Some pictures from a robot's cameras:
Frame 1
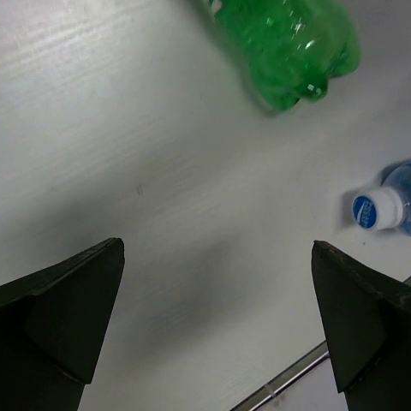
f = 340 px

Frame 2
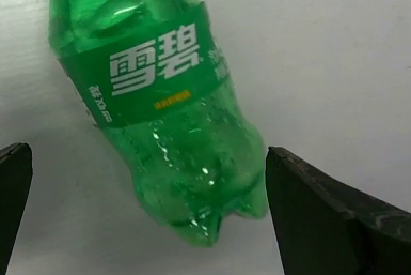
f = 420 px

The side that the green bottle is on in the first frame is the right.
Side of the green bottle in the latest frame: left.
